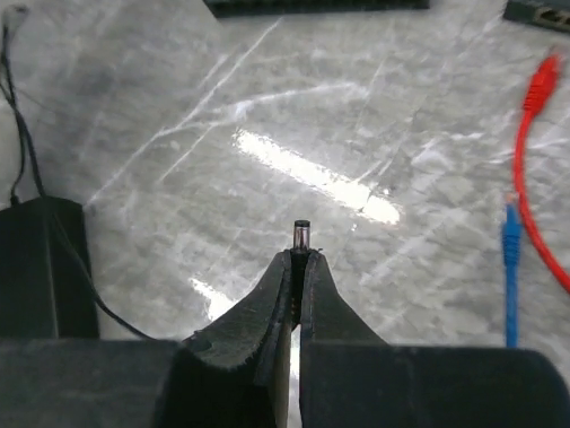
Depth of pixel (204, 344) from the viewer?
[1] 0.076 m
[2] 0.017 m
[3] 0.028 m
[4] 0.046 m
1
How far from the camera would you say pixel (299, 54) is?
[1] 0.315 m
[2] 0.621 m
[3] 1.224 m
1
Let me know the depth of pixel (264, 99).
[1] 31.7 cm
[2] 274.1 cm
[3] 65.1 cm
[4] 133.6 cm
1
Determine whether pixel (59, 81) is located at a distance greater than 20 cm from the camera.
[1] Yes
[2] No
1
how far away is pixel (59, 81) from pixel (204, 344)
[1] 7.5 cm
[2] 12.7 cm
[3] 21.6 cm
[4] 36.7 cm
4
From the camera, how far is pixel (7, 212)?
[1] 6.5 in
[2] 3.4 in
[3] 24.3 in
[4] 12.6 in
4
